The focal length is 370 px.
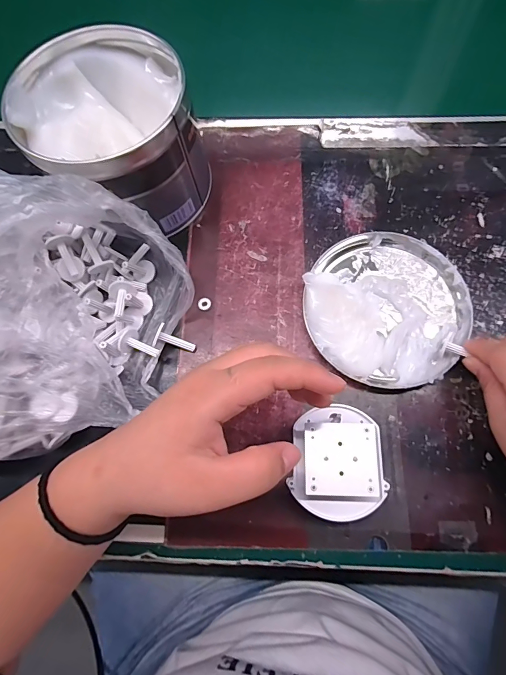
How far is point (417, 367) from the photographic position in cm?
27.9

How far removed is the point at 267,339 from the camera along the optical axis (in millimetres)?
299

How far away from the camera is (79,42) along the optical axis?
0.27m

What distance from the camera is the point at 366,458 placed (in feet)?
0.75

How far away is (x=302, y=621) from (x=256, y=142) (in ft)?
1.43

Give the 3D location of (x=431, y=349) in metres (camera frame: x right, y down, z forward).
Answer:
(0.138, 0.009, 0.282)

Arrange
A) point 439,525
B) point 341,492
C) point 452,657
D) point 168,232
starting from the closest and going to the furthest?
point 341,492 → point 439,525 → point 168,232 → point 452,657

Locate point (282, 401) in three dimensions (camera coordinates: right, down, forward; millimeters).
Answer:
(23, 48, 285)

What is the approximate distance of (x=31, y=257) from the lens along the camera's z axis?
0.874ft

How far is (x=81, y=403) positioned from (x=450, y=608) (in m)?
0.42

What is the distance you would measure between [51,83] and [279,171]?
0.20m

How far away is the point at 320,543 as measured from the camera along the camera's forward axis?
0.26m

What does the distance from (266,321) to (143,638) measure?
0.35m

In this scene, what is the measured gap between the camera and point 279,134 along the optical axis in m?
0.36

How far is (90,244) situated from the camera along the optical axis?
299 mm

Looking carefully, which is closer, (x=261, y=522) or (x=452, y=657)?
(x=261, y=522)

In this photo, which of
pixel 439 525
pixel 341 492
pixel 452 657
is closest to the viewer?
pixel 341 492

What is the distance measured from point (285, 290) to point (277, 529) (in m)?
0.18

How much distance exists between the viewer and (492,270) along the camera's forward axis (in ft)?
0.99

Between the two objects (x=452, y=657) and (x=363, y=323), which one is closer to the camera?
(x=363, y=323)

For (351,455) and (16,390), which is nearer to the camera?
(351,455)

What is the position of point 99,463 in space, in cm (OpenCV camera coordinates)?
(-7.6, 6.2, 19.0)

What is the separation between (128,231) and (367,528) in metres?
0.28
